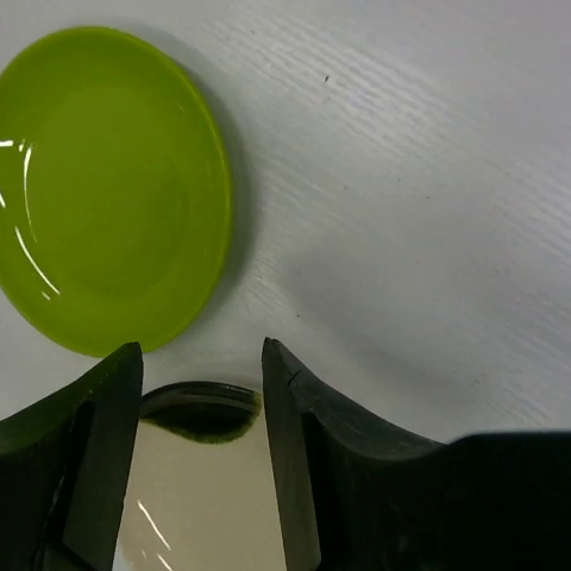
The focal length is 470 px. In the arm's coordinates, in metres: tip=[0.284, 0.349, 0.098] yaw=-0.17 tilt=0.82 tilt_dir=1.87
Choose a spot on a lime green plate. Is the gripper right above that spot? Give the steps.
Lime green plate: pixel (101, 173)
Spot straight below the gripper: (273, 310)
Gap right in the picture ≈ -0.087 m
Gap up in the picture ≈ 0.063 m
Picture right, in the arm's axes = (cos(yaw), sin(yaw)) = (cos(-0.17), sin(-0.17)) = (0.986, -0.169)
Picture up, in the arm's axes = (-sin(yaw), cos(yaw)) = (0.169, 0.986)
Move = gap right × picture right + gap up × picture up = -0.087 × (0.986, -0.169) + 0.063 × (0.169, 0.986) = (-0.075, 0.077) m
New position = tip + move = (0.284, 0.349) + (-0.075, 0.077) = (0.209, 0.426) m
Distance to move = √((-0.075)² + 0.077²) = 0.107 m
Lined up (within 0.02 m)? 0.107 ≥ 0.02, so no
